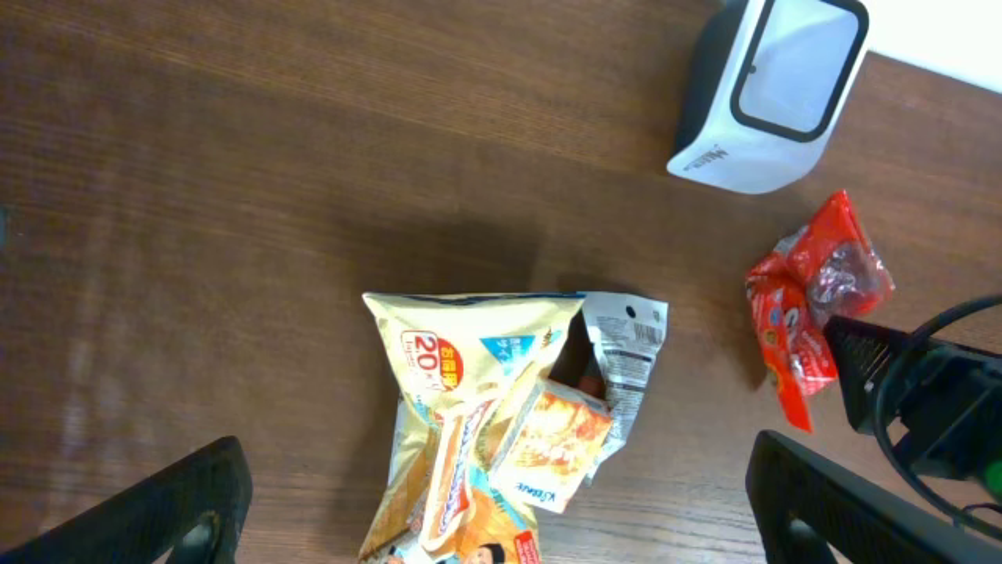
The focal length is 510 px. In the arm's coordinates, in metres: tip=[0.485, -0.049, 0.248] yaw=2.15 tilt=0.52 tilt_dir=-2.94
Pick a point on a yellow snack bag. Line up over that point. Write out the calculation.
Yellow snack bag: pixel (472, 345)
Spot straight below the gripper: (430, 353)
Gap right in the picture ~ 0.024 m
Gap up in the picture ~ 0.004 m
Picture right, in the arm's axes = (cos(yaw), sin(yaw)) = (cos(2.15), sin(2.15)) = (-0.547, 0.837)
Picture up, in the arm's axes = (-sin(yaw), cos(yaw)) = (-0.837, -0.547)
Move = gap right * picture right + gap up * picture up = 0.024 * (-0.547, 0.837) + 0.004 * (-0.837, -0.547) = (-0.016, 0.018) m
Goal = tip + move = (0.485, -0.049) + (-0.016, 0.018) = (0.469, -0.031) m
Distance to move = sqrt((-0.016)**2 + 0.018**2) = 0.024 m
Lined up already (within 0.02 m)? 0.024 >= 0.02, so no
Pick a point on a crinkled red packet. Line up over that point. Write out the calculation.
Crinkled red packet: pixel (819, 279)
Spot straight below the gripper: (430, 353)
Gap right in the picture ~ 0.274 m
Gap up in the picture ~ 0.044 m
Picture right, in the arm's axes = (cos(yaw), sin(yaw)) = (cos(2.15), sin(2.15)) = (-0.547, 0.837)
Picture up, in the arm's axes = (-sin(yaw), cos(yaw)) = (-0.837, -0.547)
Move = gap right * picture right + gap up * picture up = 0.274 * (-0.547, 0.837) + 0.044 * (-0.837, -0.547) = (-0.187, 0.205) m
Goal = tip + move = (0.485, -0.049) + (-0.187, 0.205) = (0.298, 0.156) m
Distance to move = sqrt((-0.187)**2 + 0.205**2) = 0.277 m
Lined up already (within 0.02 m)? 0.277 >= 0.02, so no
